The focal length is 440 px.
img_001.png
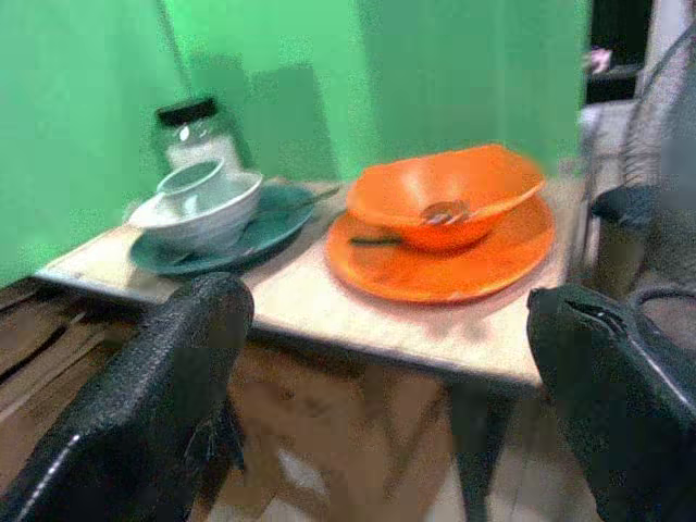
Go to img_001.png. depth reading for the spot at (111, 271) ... 52.7 cm.
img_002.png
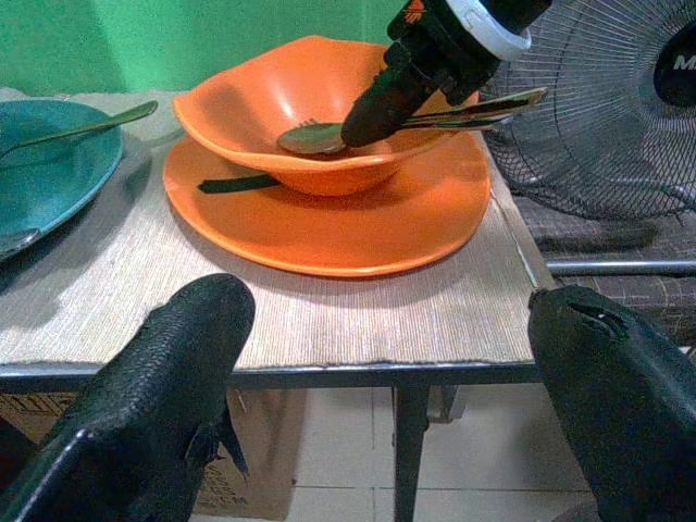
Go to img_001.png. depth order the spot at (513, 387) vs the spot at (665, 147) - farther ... The spot at (665, 147).
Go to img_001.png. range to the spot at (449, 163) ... 48.0 cm.
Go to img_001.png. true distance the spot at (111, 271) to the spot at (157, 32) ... 38.6 cm.
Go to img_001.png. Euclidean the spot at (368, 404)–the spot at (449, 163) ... 32.7 cm.
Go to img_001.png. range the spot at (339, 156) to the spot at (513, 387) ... 44.3 cm.
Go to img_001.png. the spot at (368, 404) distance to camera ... 59.1 cm.
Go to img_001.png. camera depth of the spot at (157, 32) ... 66.8 cm.
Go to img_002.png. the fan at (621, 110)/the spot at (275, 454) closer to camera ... The fan at (621, 110).
